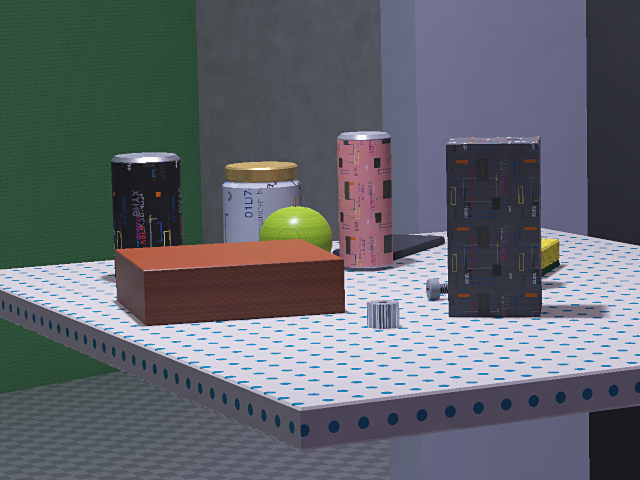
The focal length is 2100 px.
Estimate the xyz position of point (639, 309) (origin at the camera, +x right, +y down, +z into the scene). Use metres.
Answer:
(0.273, 0.059, 1.791)

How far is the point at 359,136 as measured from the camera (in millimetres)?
2038

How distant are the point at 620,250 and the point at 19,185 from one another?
3.429 meters

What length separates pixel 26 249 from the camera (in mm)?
5446

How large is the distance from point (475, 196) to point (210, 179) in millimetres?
4092

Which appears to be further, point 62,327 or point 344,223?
point 344,223

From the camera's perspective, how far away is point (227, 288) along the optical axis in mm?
1778

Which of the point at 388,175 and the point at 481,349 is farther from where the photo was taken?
the point at 388,175

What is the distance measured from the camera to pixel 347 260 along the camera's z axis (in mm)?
2058

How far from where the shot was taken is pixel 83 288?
198.8 cm

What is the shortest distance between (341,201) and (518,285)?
0.338 m

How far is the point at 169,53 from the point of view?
5.738m

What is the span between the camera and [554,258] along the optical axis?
204.0 cm

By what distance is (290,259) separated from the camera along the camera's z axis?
180.3 cm

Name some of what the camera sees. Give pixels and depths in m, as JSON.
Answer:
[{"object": "box", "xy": [229, 281], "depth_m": 1.777}]

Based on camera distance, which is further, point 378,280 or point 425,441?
point 425,441

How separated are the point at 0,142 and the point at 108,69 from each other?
0.399m

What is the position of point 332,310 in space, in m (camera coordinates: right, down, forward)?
(0.011, 0.061, 1.804)
